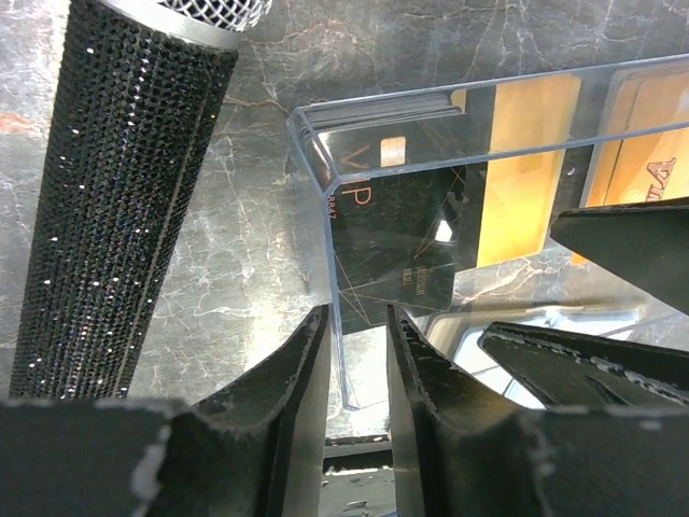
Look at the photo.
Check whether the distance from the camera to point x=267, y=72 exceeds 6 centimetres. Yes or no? Yes
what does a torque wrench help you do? it helps you tighten a bolt or nut to a specific torque.
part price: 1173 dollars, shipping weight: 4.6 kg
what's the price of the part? 1173 dollars
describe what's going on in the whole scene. a clear plastic container sits on a grey marbled surface, with a dark card and some orange, card-like pieces seen in or through it. a microphone with a sparkly black handle lies to the left, and dark gripper fingers come in from the bottom.
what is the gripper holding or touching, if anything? it looks like the edge of the clear plastic container
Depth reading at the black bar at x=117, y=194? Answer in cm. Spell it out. Twelve centimetres
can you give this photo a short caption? a gripper reaches toward a clear plastic container beside a sparkly black microphone.
